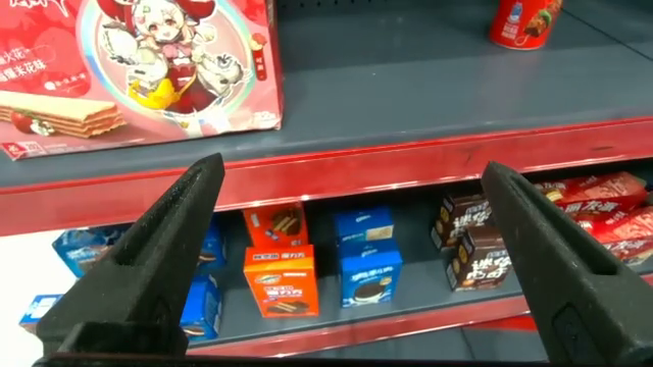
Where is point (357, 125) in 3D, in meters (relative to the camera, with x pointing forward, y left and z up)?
(0.298, -0.029, 0.055)

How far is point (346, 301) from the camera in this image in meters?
0.590

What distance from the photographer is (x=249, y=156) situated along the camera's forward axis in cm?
27.8

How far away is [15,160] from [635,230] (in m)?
0.846

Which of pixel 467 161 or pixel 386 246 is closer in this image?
pixel 467 161

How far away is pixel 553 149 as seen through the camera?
31.0 centimetres

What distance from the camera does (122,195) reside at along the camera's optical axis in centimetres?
27.2

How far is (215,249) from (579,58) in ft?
1.995

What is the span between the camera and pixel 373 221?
57.5cm

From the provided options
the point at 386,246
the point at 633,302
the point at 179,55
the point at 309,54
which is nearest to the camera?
the point at 633,302

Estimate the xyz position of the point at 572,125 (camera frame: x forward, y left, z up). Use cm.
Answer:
(30.6, -22.8, 5.7)

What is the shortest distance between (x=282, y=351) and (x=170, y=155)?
0.449 meters

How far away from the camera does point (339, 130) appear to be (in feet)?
0.958

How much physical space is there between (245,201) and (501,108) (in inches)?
9.87

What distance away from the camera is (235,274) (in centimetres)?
64.1

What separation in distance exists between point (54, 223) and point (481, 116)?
0.380 m

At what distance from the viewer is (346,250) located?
0.543 m

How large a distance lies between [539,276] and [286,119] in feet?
0.815

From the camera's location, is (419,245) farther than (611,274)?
Yes

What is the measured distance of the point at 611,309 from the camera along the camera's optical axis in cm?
7.0

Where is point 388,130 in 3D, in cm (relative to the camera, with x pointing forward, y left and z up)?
(29.1, -5.5, 4.9)

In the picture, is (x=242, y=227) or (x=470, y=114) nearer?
(x=470, y=114)

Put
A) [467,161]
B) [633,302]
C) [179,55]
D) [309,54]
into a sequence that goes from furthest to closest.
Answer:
[309,54], [467,161], [179,55], [633,302]
